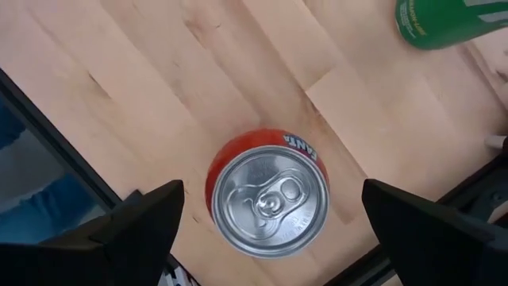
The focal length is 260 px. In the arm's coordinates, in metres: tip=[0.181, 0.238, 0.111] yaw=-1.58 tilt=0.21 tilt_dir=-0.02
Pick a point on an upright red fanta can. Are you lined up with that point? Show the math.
Upright red fanta can: at (268, 195)
Going straight down, the gripper lands at: (274, 184)
Error right in the picture ≈ -0.002 m
Error up in the picture ≈ -0.004 m
Picture right, in the arm's axes = (cos(yaw), sin(yaw)) = (cos(-1.58), sin(-1.58)) = (-0.009, -1.000)
Picture up, in the arm's axes = (-sin(yaw), cos(yaw)) = (1.000, -0.009)
Move = error right × picture right + error up × picture up = -0.002 × (-0.009, -1.000) + (-0.004) × (1.000, -0.009) = (-0.004, 0.002) m
Goal = tip + move = (0.181, 0.238) + (-0.004, 0.002) = (0.177, 0.240) m
Length of the move = √((-0.004)² + 0.002²) = 0.004 m
Lined up (within 0.02 m)? 0.004 < 0.02, so yes
